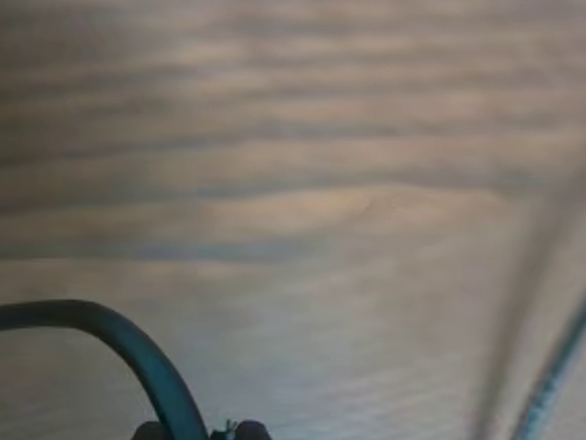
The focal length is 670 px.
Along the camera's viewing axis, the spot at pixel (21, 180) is 7.1 inches out.
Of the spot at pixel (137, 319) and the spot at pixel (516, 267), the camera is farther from the spot at pixel (516, 267).
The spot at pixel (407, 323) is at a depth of 8.3 inches.
